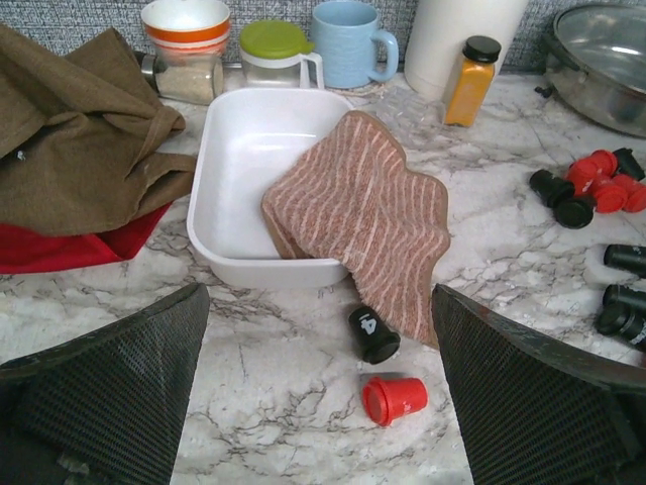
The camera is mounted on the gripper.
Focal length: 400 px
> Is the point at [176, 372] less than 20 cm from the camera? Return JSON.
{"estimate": true}
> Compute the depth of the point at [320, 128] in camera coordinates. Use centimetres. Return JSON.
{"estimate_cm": 48.5}
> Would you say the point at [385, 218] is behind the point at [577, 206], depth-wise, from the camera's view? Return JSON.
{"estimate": false}
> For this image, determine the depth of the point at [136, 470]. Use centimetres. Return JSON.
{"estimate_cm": 9.5}
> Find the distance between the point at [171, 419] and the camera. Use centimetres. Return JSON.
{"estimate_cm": 11.5}
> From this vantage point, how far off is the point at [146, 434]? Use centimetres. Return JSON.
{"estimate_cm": 10.0}
